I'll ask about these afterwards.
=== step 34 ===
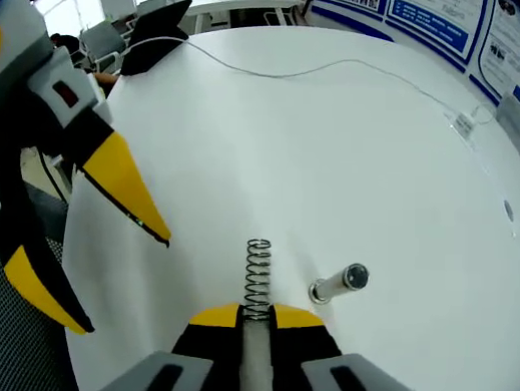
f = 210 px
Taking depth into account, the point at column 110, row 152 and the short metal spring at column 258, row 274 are 0.107 meters apart.
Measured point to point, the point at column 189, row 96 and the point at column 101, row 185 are 0.224 meters apart.
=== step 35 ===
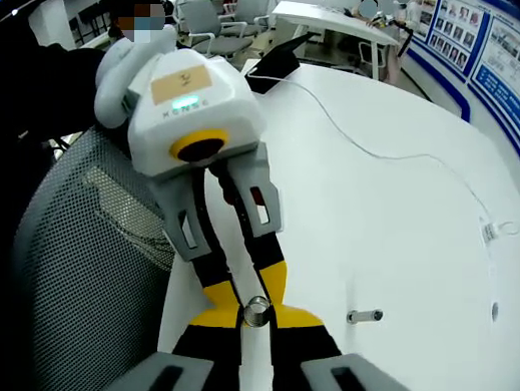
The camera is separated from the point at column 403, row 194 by 0.295 meters.
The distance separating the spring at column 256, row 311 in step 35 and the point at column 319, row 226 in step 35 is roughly 0.171 meters.
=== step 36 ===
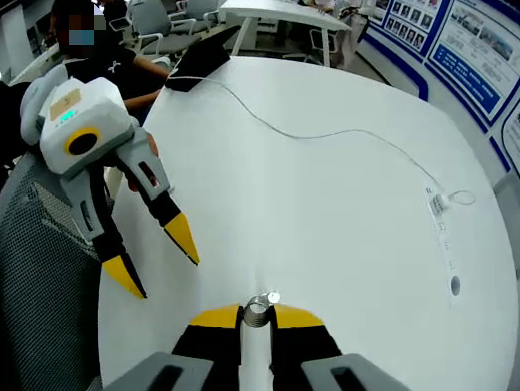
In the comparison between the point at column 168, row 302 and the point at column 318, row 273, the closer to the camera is the point at column 168, row 302.
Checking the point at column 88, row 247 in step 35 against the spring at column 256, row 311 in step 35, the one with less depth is the spring at column 256, row 311 in step 35.
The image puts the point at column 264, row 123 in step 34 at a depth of 0.211 meters.
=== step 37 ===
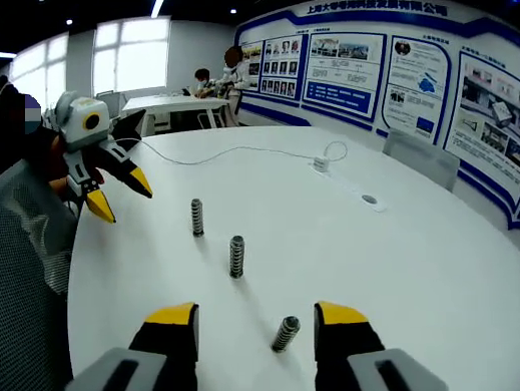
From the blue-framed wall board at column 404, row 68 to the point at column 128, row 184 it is 2.329 meters.
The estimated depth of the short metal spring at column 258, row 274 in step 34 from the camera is 0.127 meters.
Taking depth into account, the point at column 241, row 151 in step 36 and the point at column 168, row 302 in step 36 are 0.247 meters apart.
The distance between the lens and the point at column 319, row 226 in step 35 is 0.262 meters.
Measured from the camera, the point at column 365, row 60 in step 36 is 2.820 meters away.
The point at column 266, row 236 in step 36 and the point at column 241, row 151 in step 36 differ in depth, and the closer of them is the point at column 266, row 236 in step 36.
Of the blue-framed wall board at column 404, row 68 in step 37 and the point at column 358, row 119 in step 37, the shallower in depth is the blue-framed wall board at column 404, row 68 in step 37.
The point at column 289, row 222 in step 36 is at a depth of 0.282 meters.
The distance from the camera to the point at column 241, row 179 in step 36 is 0.311 meters.
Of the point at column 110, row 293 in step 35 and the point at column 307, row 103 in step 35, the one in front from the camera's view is the point at column 110, row 293 in step 35.
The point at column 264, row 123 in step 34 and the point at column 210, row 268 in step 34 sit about 0.152 meters from each other.
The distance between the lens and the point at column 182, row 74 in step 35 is 0.081 meters.
